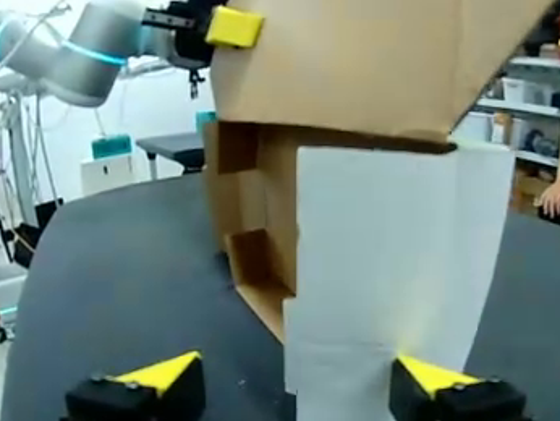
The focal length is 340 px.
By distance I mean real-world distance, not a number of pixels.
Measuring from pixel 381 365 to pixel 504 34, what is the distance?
110 millimetres

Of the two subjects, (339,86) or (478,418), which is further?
(339,86)

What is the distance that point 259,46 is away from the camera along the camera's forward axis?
0.595 feet

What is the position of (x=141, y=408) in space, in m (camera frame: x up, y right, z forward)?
(-0.045, -0.033, 0.064)

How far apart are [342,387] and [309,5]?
0.16 meters

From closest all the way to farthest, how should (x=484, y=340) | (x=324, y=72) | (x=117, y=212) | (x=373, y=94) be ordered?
(x=373, y=94) < (x=324, y=72) < (x=484, y=340) < (x=117, y=212)

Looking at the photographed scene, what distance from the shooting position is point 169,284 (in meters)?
0.29

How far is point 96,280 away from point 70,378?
14.0 centimetres

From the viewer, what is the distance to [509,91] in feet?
6.64

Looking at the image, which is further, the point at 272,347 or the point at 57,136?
the point at 57,136

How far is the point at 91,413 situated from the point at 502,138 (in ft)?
8.49

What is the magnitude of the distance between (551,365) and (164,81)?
125.39 inches

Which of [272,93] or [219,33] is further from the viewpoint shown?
[219,33]

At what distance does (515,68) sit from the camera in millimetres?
2071

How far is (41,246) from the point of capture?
383 millimetres

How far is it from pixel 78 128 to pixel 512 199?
3.56 metres

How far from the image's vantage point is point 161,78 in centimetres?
278.2

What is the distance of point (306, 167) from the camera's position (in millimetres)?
99

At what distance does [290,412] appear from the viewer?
0.513 feet

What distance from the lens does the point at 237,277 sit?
28.4cm

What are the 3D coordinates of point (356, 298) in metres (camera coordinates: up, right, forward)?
(-0.028, 0.025, 0.104)

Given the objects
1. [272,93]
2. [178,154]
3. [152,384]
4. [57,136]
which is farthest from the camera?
[57,136]

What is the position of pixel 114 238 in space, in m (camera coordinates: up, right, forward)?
(-0.035, -0.217, 0.405)
